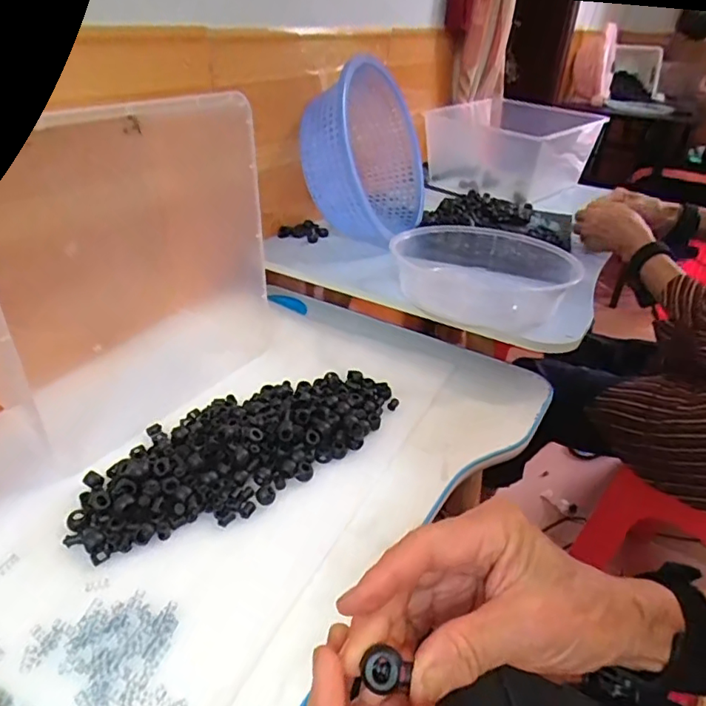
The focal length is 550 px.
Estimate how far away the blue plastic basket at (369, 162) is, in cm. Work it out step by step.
Opposite edges: (349, 60), (402, 232)
Actual size ~ 29.7 cm
Size in the image = sqrt((402 - 349)**2 + (232 - 60)**2) = 180 px
Depth = focal length * actual size / size in the image = 550 * 29.7 / 180 = 90.8 cm
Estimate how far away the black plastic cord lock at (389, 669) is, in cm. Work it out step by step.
Opposite edges: (359, 669), (412, 669)
Actual size ~ 2.2 cm
Size in the image = 412 - 359 = 53 px
Depth = focal length * actual size / size in the image = 550 * 2.2 / 53 = 22.8 cm
